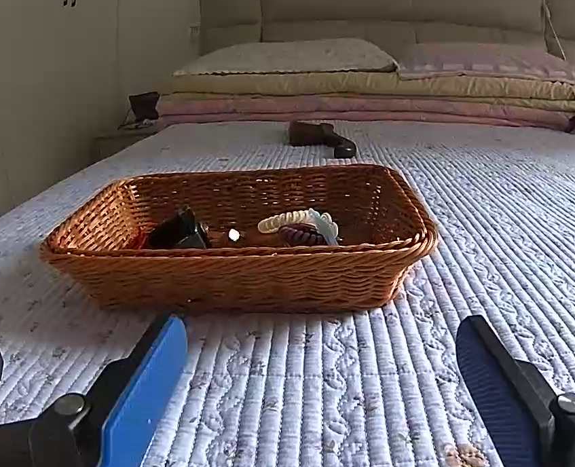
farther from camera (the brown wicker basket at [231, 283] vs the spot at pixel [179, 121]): the spot at pixel [179, 121]
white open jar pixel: not visible
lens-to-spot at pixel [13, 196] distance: 128.6 centimetres
